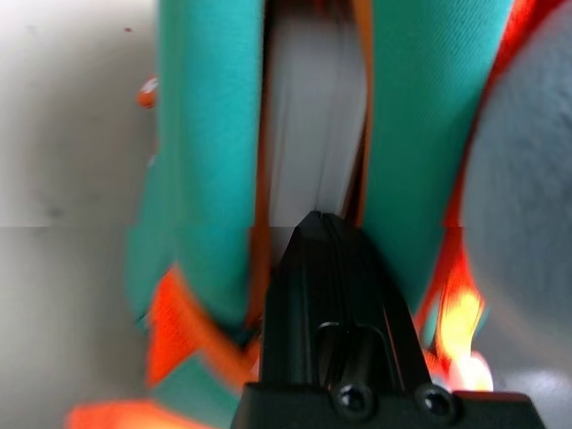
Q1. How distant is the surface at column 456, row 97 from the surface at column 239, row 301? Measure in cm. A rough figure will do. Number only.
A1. 8

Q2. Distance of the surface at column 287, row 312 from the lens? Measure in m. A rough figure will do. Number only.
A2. 0.09

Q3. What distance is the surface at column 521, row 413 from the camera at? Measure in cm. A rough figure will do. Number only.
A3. 6

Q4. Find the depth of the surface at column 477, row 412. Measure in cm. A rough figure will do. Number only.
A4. 6

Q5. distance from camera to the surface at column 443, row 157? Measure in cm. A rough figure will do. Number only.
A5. 9

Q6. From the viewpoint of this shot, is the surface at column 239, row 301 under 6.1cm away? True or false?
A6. false

